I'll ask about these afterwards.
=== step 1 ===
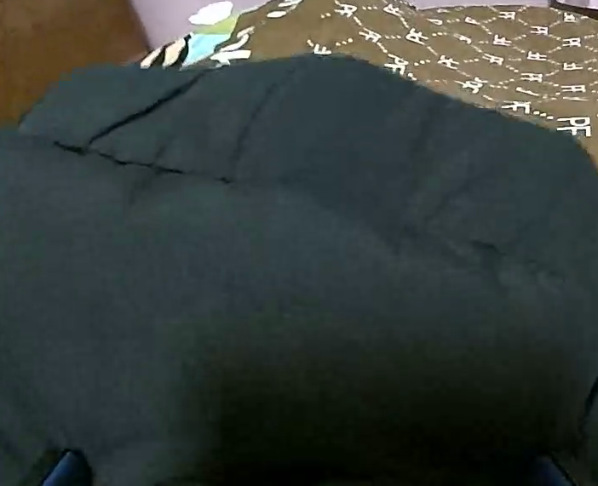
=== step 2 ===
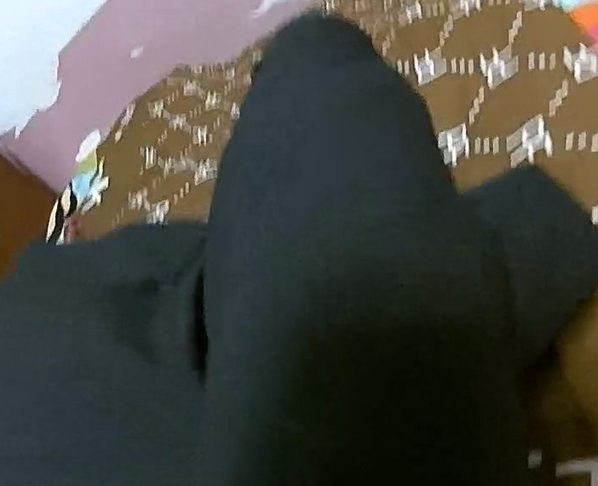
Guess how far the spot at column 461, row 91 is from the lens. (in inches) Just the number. 13.6
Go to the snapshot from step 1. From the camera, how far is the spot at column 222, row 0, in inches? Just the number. 44.0
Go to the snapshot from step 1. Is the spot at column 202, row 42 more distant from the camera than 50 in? Nope
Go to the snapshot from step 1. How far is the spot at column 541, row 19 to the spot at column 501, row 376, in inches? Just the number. 31.2
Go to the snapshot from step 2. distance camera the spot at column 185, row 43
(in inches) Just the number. 43.9
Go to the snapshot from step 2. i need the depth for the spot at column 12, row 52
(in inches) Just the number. 45.7
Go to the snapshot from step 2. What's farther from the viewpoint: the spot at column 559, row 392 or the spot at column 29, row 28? spot at column 29, row 28
